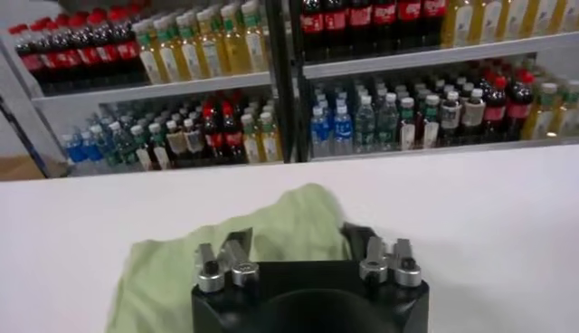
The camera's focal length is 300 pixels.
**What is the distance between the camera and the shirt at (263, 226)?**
24.5 cm.

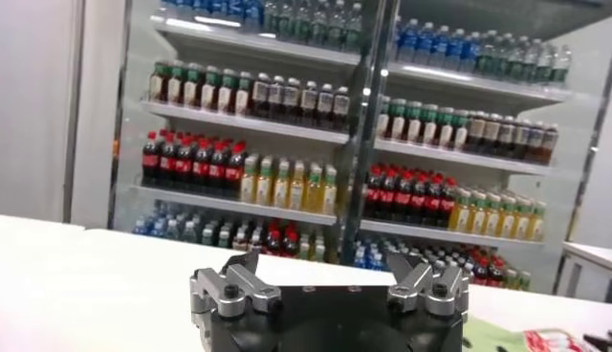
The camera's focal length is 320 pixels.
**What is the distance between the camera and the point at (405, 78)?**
148.5 cm.

